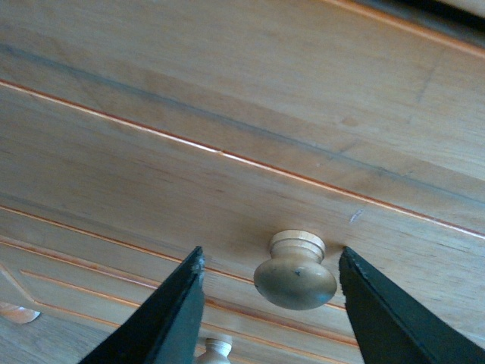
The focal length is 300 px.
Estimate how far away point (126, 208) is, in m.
0.106
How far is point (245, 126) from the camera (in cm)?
6.8
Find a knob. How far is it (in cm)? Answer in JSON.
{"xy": [295, 277], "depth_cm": 8.5}
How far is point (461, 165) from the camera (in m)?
0.065
